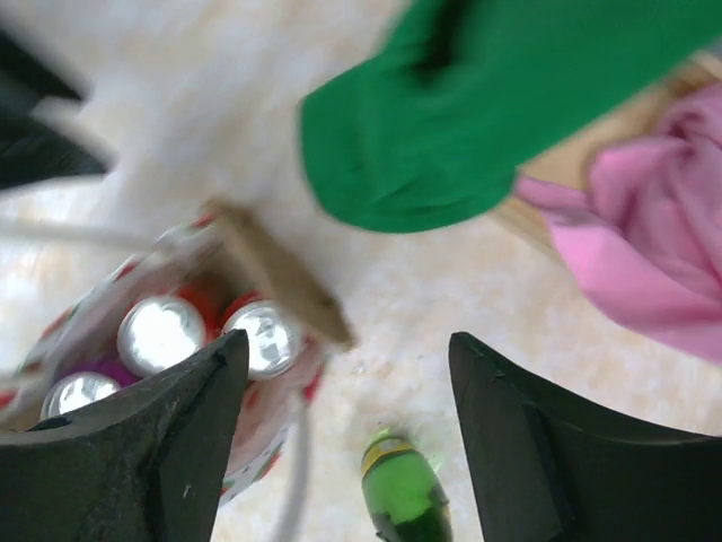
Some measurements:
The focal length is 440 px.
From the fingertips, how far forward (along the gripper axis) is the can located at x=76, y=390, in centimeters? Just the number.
5.0
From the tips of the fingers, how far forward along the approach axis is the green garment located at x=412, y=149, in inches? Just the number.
9.3
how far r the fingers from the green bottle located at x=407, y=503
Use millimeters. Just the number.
258
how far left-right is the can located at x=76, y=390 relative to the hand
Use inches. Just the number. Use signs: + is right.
-7.4
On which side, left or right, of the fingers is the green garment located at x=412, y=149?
right
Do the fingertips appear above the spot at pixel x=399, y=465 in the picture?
yes
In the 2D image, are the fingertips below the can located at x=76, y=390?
no
